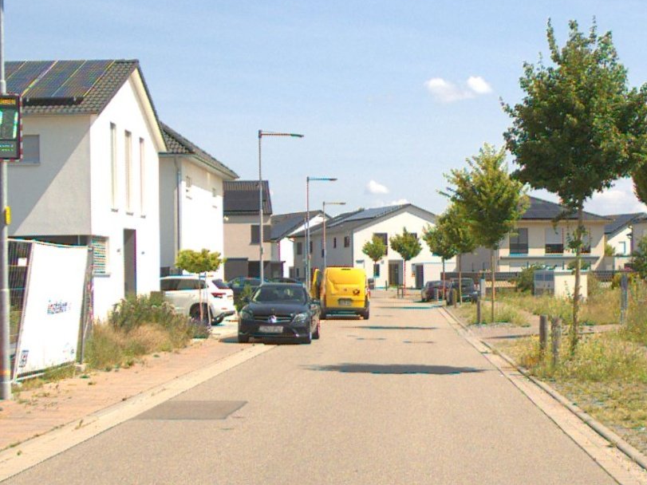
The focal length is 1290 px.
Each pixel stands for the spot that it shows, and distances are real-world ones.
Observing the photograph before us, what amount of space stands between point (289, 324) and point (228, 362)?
22.9 feet

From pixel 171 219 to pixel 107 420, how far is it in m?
34.0

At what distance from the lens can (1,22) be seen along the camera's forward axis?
1648 cm

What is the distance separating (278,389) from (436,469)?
7938mm

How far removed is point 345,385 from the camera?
750 inches

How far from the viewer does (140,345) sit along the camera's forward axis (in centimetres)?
2556

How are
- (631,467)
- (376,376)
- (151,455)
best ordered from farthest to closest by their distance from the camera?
(376,376) > (151,455) > (631,467)

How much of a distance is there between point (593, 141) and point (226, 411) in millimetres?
9342

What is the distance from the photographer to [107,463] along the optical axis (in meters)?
10.9

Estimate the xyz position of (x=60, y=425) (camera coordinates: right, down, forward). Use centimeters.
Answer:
(-276, 183, 1370)

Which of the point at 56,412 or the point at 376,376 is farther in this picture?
the point at 376,376

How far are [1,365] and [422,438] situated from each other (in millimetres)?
6217

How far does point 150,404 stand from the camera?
16.3 m

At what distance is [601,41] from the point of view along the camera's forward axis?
22.6 metres

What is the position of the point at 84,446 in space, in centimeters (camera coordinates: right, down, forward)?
(-221, 181, 1210)

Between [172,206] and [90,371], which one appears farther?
[172,206]

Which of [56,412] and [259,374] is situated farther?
[259,374]

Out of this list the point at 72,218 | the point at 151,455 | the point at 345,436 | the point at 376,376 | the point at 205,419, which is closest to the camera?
the point at 151,455

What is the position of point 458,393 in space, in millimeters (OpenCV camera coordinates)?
(1864, 1998, 17719)

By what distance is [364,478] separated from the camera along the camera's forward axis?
10121mm

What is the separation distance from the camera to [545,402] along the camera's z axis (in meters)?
16.6

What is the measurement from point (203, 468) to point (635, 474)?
352 cm

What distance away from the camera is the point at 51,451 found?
11.7 metres
